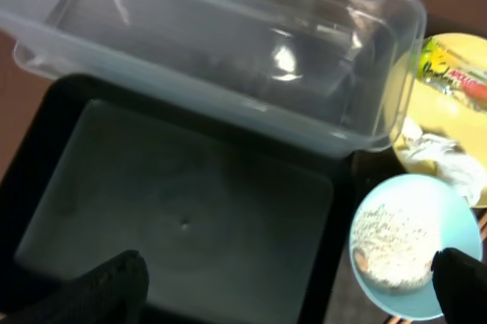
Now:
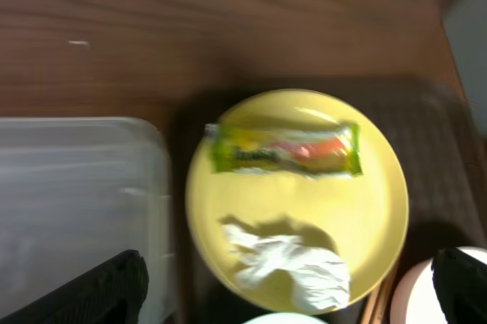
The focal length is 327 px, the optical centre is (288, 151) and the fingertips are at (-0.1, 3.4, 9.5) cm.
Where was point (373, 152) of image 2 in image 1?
out of view
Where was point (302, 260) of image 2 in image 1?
[453, 159]
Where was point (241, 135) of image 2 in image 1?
[438, 55]
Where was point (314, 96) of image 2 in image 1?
out of view
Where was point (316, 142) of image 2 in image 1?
out of view
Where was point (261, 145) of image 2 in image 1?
[446, 69]
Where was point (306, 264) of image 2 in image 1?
[455, 163]
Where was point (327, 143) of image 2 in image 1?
out of view
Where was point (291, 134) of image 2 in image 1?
[473, 70]
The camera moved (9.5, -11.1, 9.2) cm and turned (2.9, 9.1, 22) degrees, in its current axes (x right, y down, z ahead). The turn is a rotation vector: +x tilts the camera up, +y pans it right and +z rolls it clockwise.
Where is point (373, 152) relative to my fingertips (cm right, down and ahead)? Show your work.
Match in image 1: out of view, so can't triangulate
Depth by eye: about 30.4 cm
Right of the camera = (x - centre x) * depth / focal length = (373 - 288) * 30.4 / 327 = 7.9 cm
Down from the camera = (y - centre y) * depth / focal length = (152 - 151) * 30.4 / 327 = 0.1 cm
Offset = (right, down, depth) - fingertips = (7.9, 0.1, 30.4) - (-0.1, 3.4, 9.5) = (8.0, -3.3, 20.9) cm
Is that point where the fingertips would close? no
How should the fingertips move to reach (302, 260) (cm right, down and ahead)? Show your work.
Match in image 1: (453, 159)
Lens distortion: small
With the camera's turn undone = (453, 159) rotated by (-2.9, -9.1, -22) degrees = (388, 125)
Disparity in y = 125 - 260 = -135 px
Pixels from centre = 125 - 151 = -26 px
Depth = (focal length * move down - pixels from centre * move ahead) / disparity = (327 * (-11.1) - (-26) * 9.2) / (-135) = (-3629.7 - (-239.2)) / (-135) = -3390.5 / (-135) = 25.1 cm
Right of the camera = (x - centre x) * depth / focal length = (302 - 288) * 25.1 / 327 = 1.1 cm
Down from the camera = (y - centre y) * depth / focal length = (260 - 151) * 25.1 / 327 = 8.4 cm
Offset = (right, down, depth) - fingertips = (1.1, 8.4, 25.1) - (-0.1, 3.4, 9.5) = (1.2, 5.0, 15.6) cm
Is that point where the fingertips would close? no
